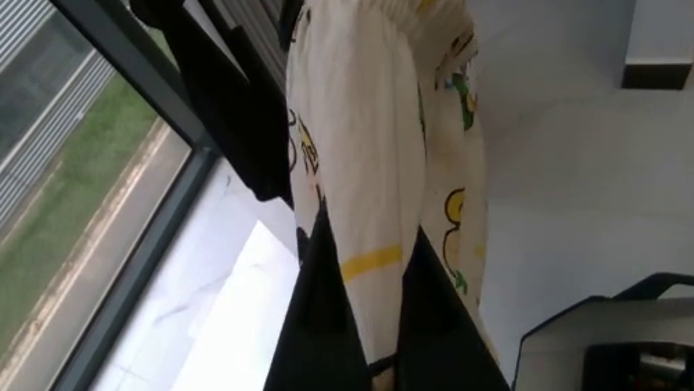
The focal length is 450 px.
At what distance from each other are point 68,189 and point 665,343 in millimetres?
1273

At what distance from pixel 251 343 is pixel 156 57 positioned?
76.7 centimetres

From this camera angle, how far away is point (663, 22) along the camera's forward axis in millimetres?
1110

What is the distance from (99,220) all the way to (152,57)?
455 mm

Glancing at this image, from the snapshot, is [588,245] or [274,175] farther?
[588,245]

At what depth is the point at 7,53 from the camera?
94.0 centimetres

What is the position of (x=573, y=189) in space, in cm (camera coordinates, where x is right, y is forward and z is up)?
(50.1, 102.9, 1.3)

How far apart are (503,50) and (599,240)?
0.619 metres

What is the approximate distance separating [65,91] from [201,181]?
421 millimetres

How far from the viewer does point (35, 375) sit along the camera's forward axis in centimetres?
104.6

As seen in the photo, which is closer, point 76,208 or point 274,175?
point 274,175

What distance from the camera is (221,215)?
1238mm

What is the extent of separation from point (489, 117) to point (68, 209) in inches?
43.69

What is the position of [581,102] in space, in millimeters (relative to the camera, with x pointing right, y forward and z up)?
(572, 1138, 227)

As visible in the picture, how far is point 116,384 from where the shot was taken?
104.8cm

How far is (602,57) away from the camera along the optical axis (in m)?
1.191

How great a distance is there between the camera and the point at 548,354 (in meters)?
0.742

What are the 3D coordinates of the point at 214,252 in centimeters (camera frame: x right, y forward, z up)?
(-35.6, 117.8, -15.3)

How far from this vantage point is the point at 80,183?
3.658 feet

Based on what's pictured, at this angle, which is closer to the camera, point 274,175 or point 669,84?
point 274,175

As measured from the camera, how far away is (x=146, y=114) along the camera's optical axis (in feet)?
4.052
